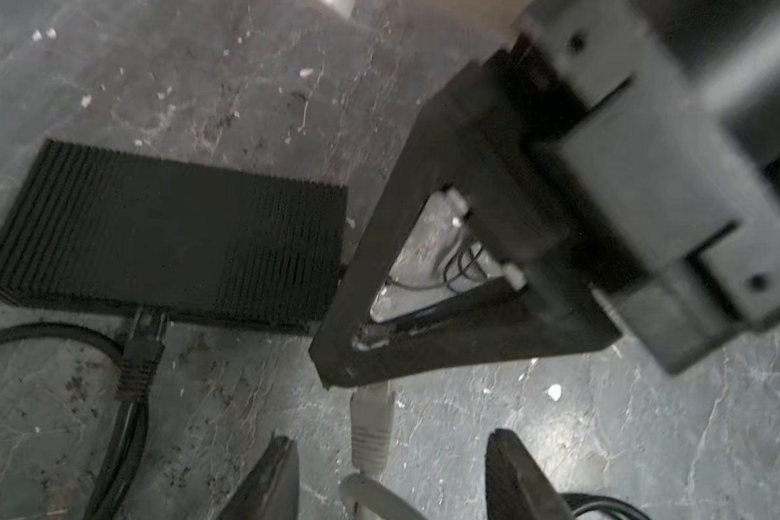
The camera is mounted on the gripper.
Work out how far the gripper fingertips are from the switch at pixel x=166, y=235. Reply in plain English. Straight-line range from the fingertips to the switch at pixel x=166, y=235: 147 mm.
